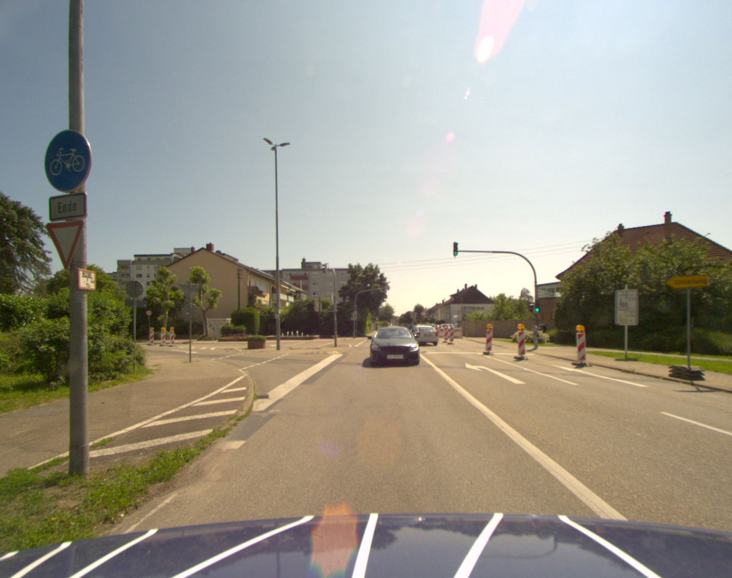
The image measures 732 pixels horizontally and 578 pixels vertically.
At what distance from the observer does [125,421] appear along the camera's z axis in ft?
21.3

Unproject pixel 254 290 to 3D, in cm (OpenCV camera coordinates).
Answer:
(-1539, 39, 5159)

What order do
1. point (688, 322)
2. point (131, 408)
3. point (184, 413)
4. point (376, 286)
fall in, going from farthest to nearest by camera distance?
point (376, 286) → point (688, 322) → point (131, 408) → point (184, 413)

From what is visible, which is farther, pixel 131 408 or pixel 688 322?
pixel 688 322

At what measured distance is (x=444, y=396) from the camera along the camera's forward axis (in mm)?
8159

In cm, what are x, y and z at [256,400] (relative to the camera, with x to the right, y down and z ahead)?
(-259, 266, 856)

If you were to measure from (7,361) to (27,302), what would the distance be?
26.8 feet

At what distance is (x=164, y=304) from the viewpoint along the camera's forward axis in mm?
43150

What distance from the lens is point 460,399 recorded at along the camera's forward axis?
7895 millimetres

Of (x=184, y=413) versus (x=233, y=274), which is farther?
(x=233, y=274)

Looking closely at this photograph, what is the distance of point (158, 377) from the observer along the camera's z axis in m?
11.8

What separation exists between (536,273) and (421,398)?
59.8 feet

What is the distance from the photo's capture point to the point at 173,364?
15590mm

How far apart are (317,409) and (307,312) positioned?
41.0m

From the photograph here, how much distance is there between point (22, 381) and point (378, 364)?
10.4m

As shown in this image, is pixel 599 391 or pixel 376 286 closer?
pixel 599 391

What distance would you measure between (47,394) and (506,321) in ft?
132

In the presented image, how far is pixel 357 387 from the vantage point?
9.86m

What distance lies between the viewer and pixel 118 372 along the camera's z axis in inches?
441

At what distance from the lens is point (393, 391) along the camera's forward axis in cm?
886

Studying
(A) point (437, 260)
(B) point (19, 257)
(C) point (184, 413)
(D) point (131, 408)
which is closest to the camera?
(C) point (184, 413)

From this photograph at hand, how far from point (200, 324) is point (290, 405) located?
144 feet

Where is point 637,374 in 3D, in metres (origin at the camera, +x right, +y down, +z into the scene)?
(9.07, 2.85, 11.81)
